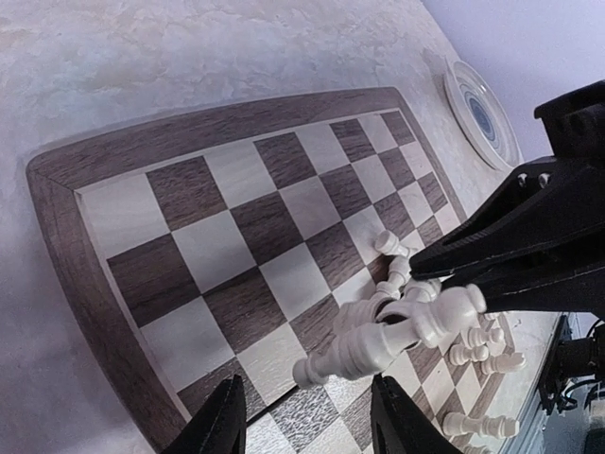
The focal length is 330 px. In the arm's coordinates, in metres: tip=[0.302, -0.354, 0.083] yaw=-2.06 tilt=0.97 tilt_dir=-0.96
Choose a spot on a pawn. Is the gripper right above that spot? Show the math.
Pawn: at (460, 355)
Spot straight below the gripper: (245, 381)
Gap right in the picture ≈ 0.157 m
Gap up in the picture ≈ 0.002 m
Picture right, in the arm's axes = (cos(yaw), sin(yaw)) = (cos(-2.06), sin(-2.06)) = (-0.470, -0.883)
Picture up, in the arm's axes = (-sin(yaw), cos(yaw)) = (0.883, -0.470)
Move = gap right × picture right + gap up × picture up = 0.157 × (-0.470, -0.883) + 0.002 × (0.883, -0.470) = (-0.072, -0.140) m
New position = tip + move = (0.302, -0.354) + (-0.072, -0.140) = (0.230, -0.494) m
Length of the move = √((-0.072)² + (-0.140)²) = 0.157 m
Lined up (within 0.02 m)? 0.157 ≥ 0.02, so no
